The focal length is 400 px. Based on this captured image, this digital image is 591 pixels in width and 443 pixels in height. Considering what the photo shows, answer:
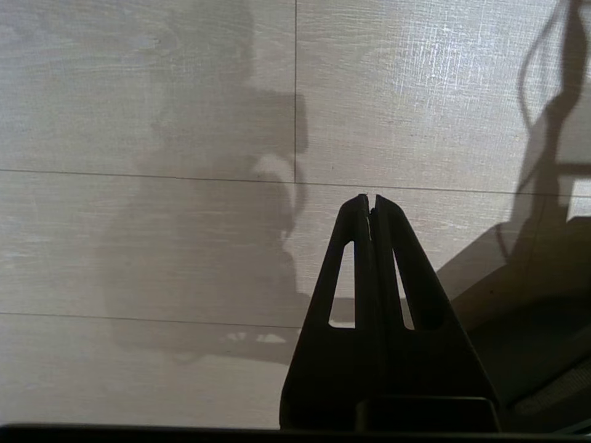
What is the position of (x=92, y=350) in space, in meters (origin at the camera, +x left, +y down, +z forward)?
(0.279, 0.179, 0.579)

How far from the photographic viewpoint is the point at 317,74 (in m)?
0.404

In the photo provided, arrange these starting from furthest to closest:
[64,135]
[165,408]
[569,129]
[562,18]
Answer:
[165,408]
[64,135]
[569,129]
[562,18]

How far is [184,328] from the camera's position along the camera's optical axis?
545 mm

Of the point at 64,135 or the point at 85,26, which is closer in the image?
the point at 85,26

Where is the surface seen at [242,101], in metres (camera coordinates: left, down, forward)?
(0.053, -0.124, 0.424)

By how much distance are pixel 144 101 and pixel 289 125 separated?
153 millimetres

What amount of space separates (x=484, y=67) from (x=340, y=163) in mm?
173

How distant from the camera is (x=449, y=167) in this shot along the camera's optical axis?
423 mm

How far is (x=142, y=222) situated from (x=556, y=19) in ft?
1.597

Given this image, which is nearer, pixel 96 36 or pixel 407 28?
pixel 407 28

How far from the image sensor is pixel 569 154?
40.2 centimetres

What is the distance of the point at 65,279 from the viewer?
53.7 centimetres

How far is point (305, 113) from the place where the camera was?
1.379ft

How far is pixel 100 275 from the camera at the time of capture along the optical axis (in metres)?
0.528

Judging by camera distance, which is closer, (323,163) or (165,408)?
(323,163)

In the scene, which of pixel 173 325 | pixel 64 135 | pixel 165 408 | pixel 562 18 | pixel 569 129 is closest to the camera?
pixel 562 18

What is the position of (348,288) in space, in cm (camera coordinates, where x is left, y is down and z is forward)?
(-6.4, 8.1, 48.2)

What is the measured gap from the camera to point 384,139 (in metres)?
0.421

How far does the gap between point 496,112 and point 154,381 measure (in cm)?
56.5

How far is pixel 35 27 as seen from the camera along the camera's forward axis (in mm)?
422

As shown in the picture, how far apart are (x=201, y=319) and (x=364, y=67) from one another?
36.8cm

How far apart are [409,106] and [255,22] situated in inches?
6.78
